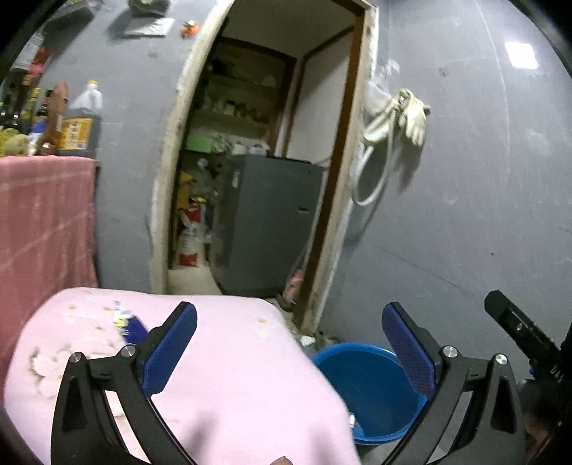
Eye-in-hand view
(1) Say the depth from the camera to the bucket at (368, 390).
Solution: Somewhere near 17.7 in.
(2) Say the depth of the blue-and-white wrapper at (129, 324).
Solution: Somewhere near 9.9 in.
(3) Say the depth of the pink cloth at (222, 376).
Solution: Somewhere near 8.8 in.
